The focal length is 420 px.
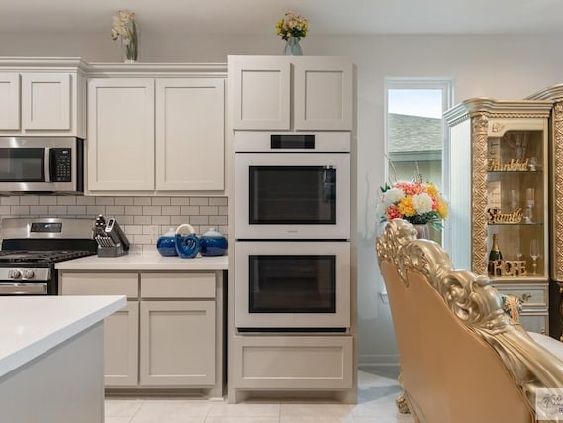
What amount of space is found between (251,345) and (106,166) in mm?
1549

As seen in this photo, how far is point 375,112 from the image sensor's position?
321 centimetres

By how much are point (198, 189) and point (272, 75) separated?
0.91 metres

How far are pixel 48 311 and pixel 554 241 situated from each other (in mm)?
2833

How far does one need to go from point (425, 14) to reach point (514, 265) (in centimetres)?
181

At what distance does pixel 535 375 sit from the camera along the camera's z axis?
71cm

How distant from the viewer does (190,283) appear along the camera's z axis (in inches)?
103

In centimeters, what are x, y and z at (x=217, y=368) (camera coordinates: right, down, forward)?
(-40, 98, 265)

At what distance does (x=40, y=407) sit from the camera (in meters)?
1.08

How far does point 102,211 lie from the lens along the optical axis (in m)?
3.23

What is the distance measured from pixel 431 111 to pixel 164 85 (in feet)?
6.61

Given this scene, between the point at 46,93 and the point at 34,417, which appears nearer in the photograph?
the point at 34,417

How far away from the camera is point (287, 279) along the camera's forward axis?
2.57 meters

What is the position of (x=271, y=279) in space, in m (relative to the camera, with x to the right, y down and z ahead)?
(-0.06, 0.42, 2.57)

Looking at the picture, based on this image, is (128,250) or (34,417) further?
(128,250)

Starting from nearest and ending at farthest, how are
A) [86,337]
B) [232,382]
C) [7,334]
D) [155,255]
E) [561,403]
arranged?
1. [561,403]
2. [7,334]
3. [86,337]
4. [232,382]
5. [155,255]

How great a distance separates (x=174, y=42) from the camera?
322 centimetres

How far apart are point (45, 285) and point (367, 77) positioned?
8.58ft

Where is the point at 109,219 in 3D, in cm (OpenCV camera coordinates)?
(-128, 6, 318)

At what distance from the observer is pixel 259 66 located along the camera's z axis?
257cm

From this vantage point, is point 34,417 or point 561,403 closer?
point 561,403

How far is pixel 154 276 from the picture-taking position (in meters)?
2.62

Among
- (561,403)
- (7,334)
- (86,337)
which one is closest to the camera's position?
(561,403)
